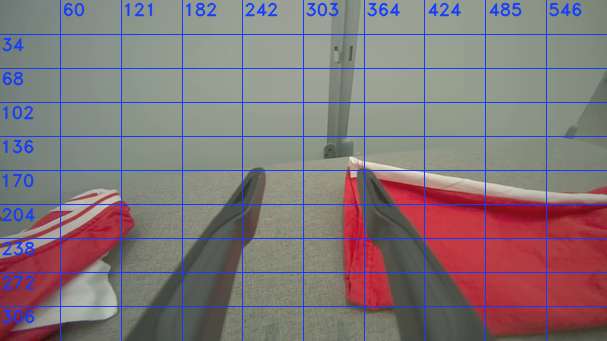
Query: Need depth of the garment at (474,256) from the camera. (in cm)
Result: 19.0 cm.
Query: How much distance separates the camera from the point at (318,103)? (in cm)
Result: 62.2 cm.
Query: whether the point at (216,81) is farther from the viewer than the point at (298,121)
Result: No.
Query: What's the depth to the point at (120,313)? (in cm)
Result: 17.0 cm.
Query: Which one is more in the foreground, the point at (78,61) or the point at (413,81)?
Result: The point at (78,61).
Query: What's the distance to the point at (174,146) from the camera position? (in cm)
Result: 60.6 cm.
